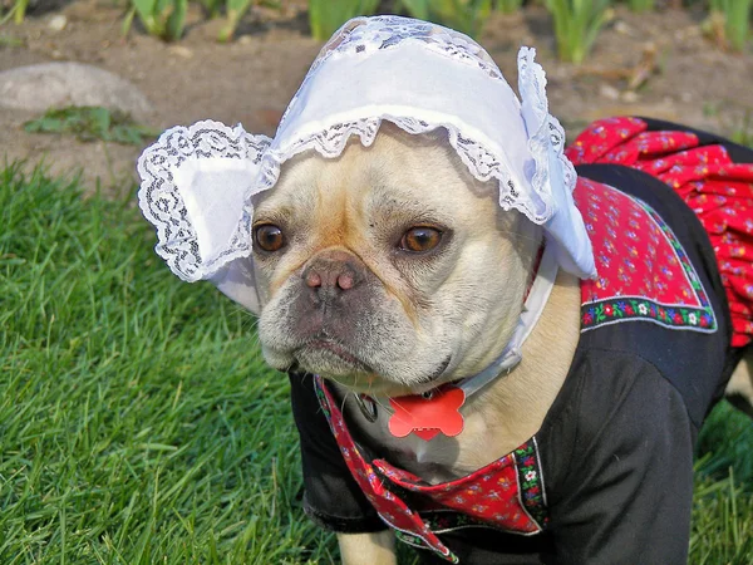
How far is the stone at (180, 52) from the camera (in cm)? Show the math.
Endpoints: (168, 47), (192, 55)
Physical size ≈ 10.8 cm
Apparent size = √((192 - 168)² + (55 - 47)²) = 25 px
Focal length ≈ 1210 px
Depth = focal length · physical size / apparent size = 1210 · 10.8 / 25 = 522.7 cm
